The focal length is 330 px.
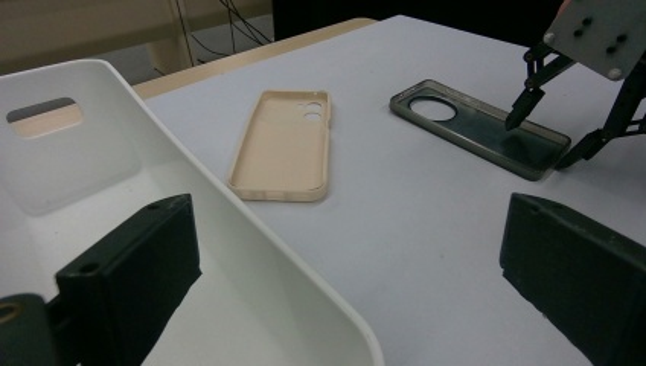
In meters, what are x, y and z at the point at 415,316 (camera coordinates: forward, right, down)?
(0.194, 0.054, 0.078)

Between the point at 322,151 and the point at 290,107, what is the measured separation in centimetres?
9.1

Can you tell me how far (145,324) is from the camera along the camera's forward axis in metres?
0.067

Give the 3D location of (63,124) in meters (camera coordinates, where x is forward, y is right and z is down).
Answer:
(0.390, -0.309, -0.070)

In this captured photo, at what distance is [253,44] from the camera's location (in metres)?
2.047

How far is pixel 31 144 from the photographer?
0.231 m

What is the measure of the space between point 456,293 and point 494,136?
0.189m

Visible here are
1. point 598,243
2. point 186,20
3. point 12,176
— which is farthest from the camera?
point 186,20

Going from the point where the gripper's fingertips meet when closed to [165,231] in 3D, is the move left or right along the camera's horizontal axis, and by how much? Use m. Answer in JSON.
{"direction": "left", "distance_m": 0.045}

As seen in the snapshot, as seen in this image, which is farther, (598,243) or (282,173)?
(282,173)

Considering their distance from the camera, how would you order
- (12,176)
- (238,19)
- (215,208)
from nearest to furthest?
(215,208)
(12,176)
(238,19)

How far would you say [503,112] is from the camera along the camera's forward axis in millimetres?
354

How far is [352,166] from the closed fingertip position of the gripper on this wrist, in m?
0.188

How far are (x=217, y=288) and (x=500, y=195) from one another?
0.231 meters

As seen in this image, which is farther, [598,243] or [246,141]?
[246,141]

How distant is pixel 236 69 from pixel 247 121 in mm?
154

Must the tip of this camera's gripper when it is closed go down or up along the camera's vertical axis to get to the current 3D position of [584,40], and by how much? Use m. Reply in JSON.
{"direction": "up", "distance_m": 0.103}

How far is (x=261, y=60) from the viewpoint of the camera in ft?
1.707

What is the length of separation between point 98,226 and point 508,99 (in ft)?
1.426

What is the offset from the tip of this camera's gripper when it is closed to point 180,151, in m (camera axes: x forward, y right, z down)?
(0.041, -0.076, -0.022)

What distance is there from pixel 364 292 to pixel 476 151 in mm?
191

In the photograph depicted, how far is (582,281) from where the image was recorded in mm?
67

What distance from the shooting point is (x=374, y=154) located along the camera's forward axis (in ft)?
1.026

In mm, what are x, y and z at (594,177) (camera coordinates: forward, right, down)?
(292, 242, -5)

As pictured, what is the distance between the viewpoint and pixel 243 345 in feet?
0.587

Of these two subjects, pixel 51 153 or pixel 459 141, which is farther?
pixel 459 141

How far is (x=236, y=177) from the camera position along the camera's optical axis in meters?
0.284
